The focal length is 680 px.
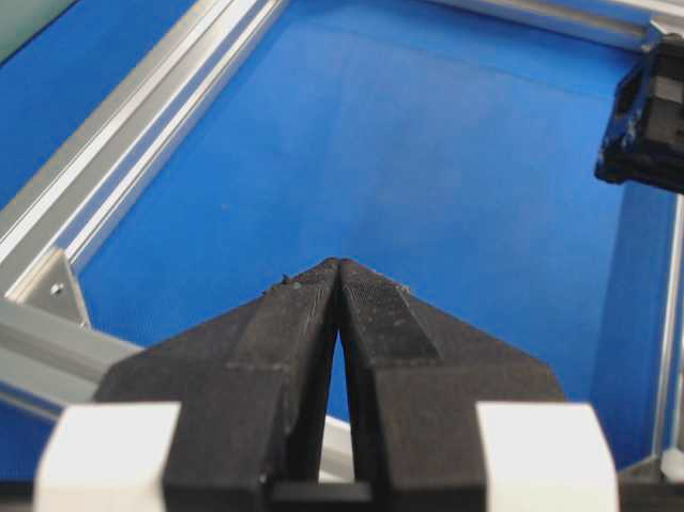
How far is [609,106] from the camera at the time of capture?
0.37m

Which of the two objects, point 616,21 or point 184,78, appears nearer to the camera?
point 184,78

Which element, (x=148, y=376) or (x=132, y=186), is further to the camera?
(x=132, y=186)

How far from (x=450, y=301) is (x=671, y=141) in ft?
0.39

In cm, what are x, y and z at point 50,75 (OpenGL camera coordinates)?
(-15.9, 9.9, -36.6)

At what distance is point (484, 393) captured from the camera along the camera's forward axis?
71mm

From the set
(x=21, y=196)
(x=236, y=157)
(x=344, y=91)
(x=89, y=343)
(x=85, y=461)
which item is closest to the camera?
(x=85, y=461)

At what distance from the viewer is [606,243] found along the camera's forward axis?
1.013 feet

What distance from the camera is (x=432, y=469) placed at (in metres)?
0.06

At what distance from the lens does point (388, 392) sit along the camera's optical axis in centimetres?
7.1

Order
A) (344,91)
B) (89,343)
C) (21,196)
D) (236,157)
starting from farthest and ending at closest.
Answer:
(344,91), (236,157), (21,196), (89,343)

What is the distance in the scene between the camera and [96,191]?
0.968ft

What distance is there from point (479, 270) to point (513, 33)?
18.0 centimetres

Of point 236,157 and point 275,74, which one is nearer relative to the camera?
point 236,157

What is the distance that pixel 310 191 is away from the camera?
0.32 metres

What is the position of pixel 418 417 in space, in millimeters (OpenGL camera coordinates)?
(8, -16, -68)

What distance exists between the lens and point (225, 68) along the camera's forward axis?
0.37 meters

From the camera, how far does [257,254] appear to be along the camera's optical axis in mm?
297

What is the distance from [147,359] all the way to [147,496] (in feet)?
0.07

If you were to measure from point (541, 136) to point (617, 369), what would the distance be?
0.13 meters

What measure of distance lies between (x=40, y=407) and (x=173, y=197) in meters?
0.12

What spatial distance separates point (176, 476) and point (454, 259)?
248 millimetres

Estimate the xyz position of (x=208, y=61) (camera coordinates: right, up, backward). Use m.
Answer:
(-0.069, 0.100, -0.349)
